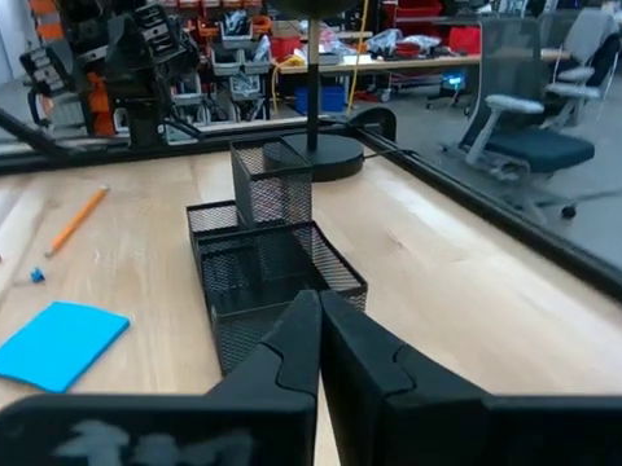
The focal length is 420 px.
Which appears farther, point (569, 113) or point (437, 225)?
point (569, 113)

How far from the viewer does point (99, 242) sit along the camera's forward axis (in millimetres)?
431

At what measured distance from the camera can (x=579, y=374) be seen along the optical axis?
0.288 meters

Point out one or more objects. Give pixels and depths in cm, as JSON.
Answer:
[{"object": "organizer", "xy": [274, 264], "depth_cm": 36.7}]

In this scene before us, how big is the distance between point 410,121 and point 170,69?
3750mm

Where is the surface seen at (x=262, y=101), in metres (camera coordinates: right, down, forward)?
(-0.269, -0.715, 2.262)

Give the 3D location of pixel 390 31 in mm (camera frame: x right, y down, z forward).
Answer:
(482, -1236, 2611)

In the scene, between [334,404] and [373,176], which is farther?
[373,176]

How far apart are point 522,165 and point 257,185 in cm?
201.0

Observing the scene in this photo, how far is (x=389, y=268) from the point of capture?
39.8 cm

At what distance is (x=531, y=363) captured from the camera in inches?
11.66

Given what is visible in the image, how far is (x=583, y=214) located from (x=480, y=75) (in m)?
0.960

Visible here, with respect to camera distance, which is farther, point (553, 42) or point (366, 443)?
point (553, 42)

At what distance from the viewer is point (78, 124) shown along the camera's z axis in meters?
2.508

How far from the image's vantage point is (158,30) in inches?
19.24

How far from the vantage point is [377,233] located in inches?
17.96

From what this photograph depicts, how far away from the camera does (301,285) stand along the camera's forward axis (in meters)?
0.366

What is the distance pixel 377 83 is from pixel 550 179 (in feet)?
7.672
